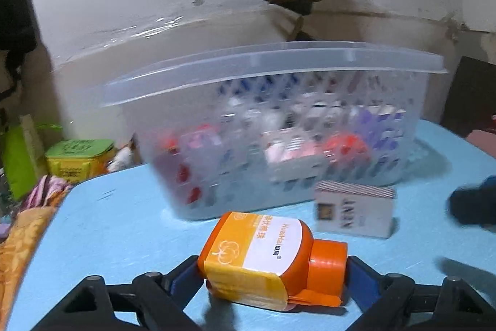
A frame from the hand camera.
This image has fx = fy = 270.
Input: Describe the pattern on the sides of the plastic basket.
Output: Rows of small cut-out holes
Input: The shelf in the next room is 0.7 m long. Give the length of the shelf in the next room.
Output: 0.7 m
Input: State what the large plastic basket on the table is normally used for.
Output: It is normally used for storing and carrying small items together.
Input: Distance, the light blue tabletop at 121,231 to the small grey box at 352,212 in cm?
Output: 20.2 cm
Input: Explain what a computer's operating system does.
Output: It manages the computer's hardware and lets other programs run.
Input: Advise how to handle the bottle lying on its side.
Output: Grip it gently so it doesn't roll
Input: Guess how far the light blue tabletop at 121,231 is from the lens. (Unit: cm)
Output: 22.2 cm
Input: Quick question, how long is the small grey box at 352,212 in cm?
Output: 5.7 cm
